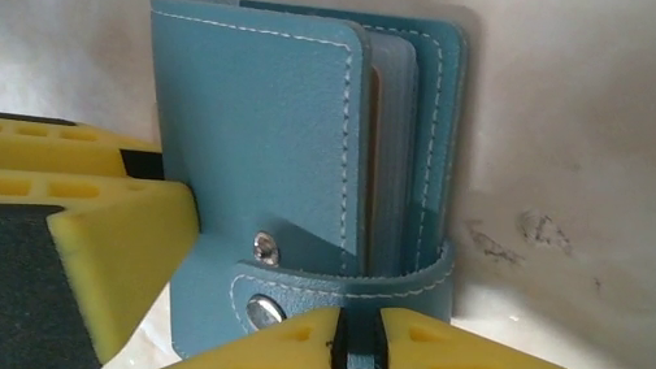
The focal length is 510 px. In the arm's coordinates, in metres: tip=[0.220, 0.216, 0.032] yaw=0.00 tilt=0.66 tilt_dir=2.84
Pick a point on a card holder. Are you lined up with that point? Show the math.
Card holder: at (264, 82)
Going straight down, the gripper lands at: (362, 332)
Error right in the image ~ -0.027 m
Error up in the image ~ 0.044 m
Image right, in the arm's axes = (cos(yaw), sin(yaw)) = (cos(0.00), sin(0.00)) = (1.000, 0.000)
Image up, in the arm's axes = (-sin(yaw), cos(yaw)) = (0.000, 1.000)
Move = error right * image right + error up * image up = -0.027 * (1.000, 0.000) + 0.044 * (0.000, 1.000) = (-0.027, 0.044) m
Goal = tip + move = (0.220, 0.216) + (-0.027, 0.044) = (0.193, 0.260) m
Distance to move = sqrt((-0.027)**2 + 0.044**2) = 0.052 m
Lined up (within 0.02 m)? 0.052 >= 0.02, so no
